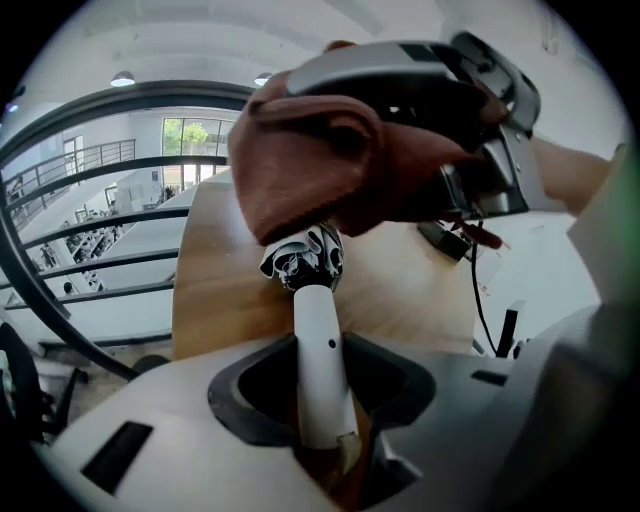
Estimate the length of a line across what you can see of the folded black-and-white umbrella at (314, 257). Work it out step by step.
Physical size ≈ 6.1 cm
Opposite edges: (262, 259), (343, 257)
Apparent size = sqrt((343 - 262)^2 + (259 - 257)^2) = 81 px
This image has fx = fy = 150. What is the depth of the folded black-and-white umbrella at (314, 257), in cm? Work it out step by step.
Distance from the camera = focal length * physical size / apparent size = 150 * 6.1 / 81 = 11.3 cm
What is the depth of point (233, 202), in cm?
26.8
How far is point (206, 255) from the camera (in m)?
0.147
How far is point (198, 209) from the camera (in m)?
0.213
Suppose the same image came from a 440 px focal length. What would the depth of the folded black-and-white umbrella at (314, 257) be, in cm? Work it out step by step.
Distance from the camera = focal length * physical size / apparent size = 440 * 6.1 / 81 = 33.1 cm
